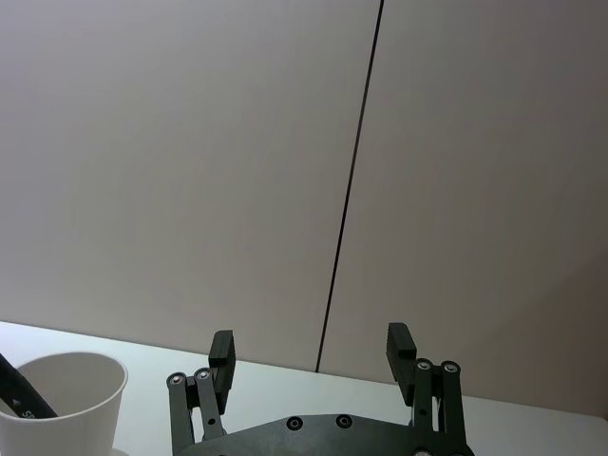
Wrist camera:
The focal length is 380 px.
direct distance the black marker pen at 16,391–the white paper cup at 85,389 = 6.2 cm
